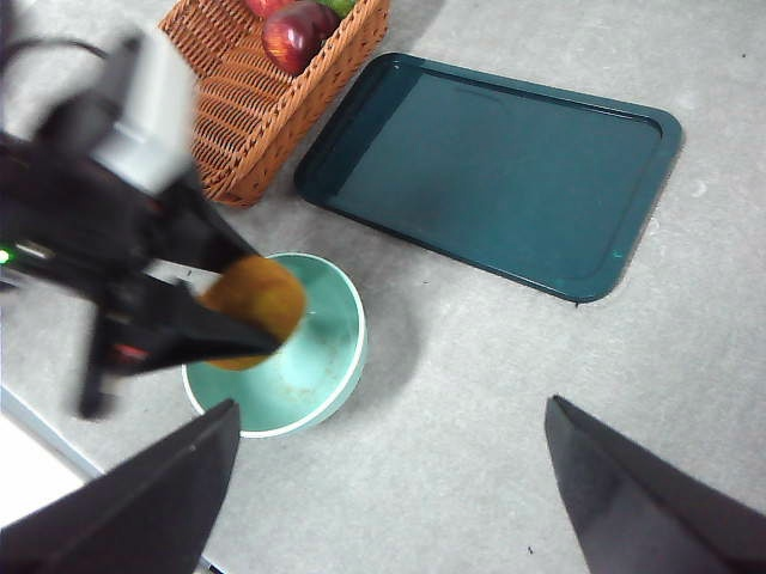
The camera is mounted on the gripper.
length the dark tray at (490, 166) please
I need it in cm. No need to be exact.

27

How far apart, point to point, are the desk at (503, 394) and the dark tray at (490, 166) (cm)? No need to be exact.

18

